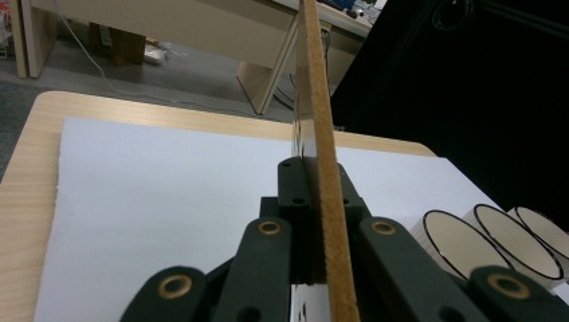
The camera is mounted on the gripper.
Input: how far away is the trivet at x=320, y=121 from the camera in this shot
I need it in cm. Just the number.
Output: 7.9
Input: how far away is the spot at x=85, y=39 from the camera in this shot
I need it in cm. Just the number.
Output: 174.2
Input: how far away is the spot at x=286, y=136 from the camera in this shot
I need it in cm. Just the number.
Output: 50.9
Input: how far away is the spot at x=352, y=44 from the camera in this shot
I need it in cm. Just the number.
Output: 176.4
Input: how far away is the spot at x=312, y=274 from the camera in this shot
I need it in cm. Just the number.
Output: 7.8
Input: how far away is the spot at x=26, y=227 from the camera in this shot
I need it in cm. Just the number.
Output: 22.9
